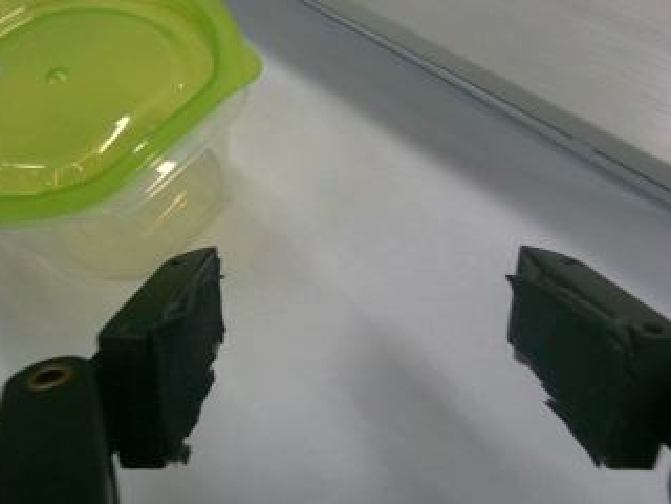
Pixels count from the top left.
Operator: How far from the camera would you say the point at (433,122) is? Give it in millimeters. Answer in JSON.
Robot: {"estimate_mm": 198}
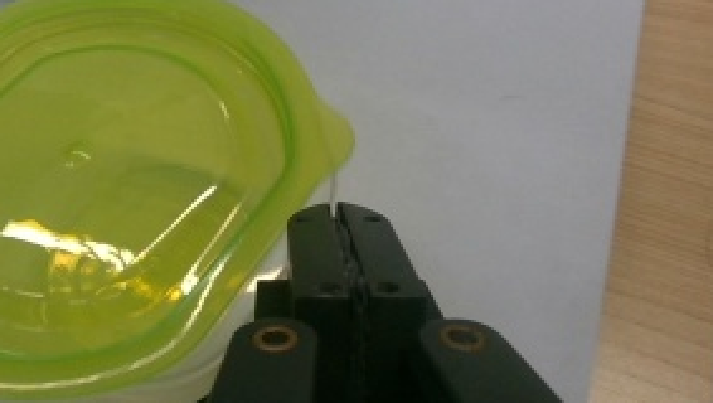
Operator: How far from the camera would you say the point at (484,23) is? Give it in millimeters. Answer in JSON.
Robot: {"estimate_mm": 225}
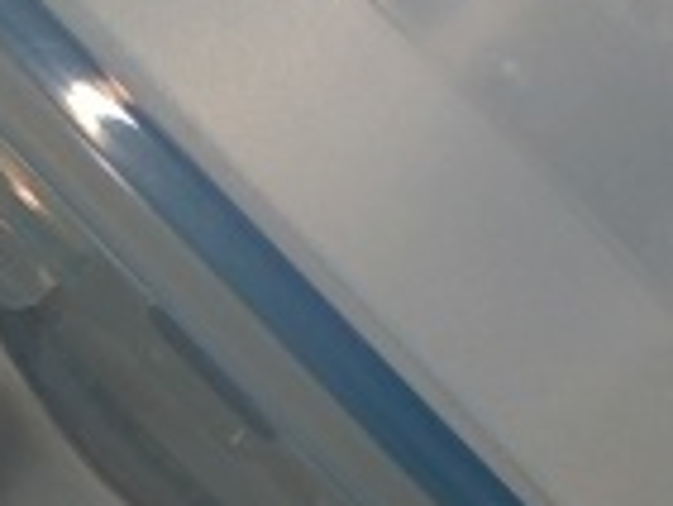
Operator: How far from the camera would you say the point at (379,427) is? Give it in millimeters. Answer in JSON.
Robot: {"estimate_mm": 66}
